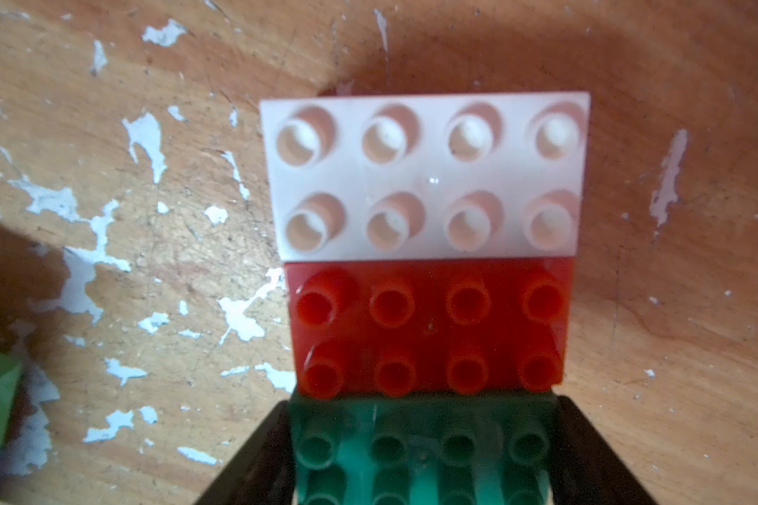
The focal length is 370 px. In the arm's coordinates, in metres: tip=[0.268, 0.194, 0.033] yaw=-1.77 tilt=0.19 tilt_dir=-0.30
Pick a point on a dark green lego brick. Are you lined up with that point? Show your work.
Dark green lego brick: pixel (448, 453)
Going straight down, the gripper lands at: (428, 420)
Gap right in the image ~ 0.004 m
Gap up in the image ~ 0.001 m
Image right, in the arm's axes = (cos(yaw), sin(yaw)) = (cos(-1.77), sin(-1.77)) = (-0.198, -0.980)
Image up, in the arm's axes = (-sin(yaw), cos(yaw)) = (0.980, -0.198)
Move = gap right * image right + gap up * image up = 0.004 * (-0.198, -0.980) + 0.001 * (0.980, -0.198) = (0.000, -0.004) m
Goal = tip + move = (0.268, 0.194) + (0.000, -0.004) = (0.268, 0.190) m
Distance to move = sqrt(0.000**2 + (-0.004)**2) = 0.004 m
Lined up (within 0.02 m)? 0.004 < 0.02, so yes
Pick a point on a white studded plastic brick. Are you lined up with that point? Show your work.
White studded plastic brick: pixel (411, 177)
Going straight down, the gripper lands at: (428, 420)
Gap right in the image ~ -0.004 m
Gap up in the image ~ 0.059 m
Image right, in the arm's axes = (cos(yaw), sin(yaw)) = (cos(-1.77), sin(-1.77)) = (-0.198, -0.980)
Image up, in the arm's axes = (-sin(yaw), cos(yaw)) = (0.980, -0.198)
Move = gap right * image right + gap up * image up = -0.004 * (-0.198, -0.980) + 0.059 * (0.980, -0.198) = (0.059, -0.008) m
Goal = tip + move = (0.268, 0.194) + (0.059, -0.008) = (0.327, 0.186) m
Distance to move = sqrt(0.059**2 + (-0.008)**2) = 0.060 m
Lined up (within 0.02 m)? 0.060 >= 0.02, so no
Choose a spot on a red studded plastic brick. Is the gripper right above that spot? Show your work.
Red studded plastic brick: pixel (397, 327)
Going straight down, the gripper lands at: (428, 420)
Gap right in the image ~ -0.008 m
Gap up in the image ~ 0.027 m
Image right, in the arm's axes = (cos(yaw), sin(yaw)) = (cos(-1.77), sin(-1.77)) = (-0.198, -0.980)
Image up, in the arm's axes = (-sin(yaw), cos(yaw)) = (0.980, -0.198)
Move = gap right * image right + gap up * image up = -0.008 * (-0.198, -0.980) + 0.027 * (0.980, -0.198) = (0.028, 0.002) m
Goal = tip + move = (0.268, 0.194) + (0.028, 0.002) = (0.296, 0.196) m
Distance to move = sqrt(0.028**2 + 0.002**2) = 0.028 m
Lined up (within 0.02 m)? 0.028 >= 0.02, so no
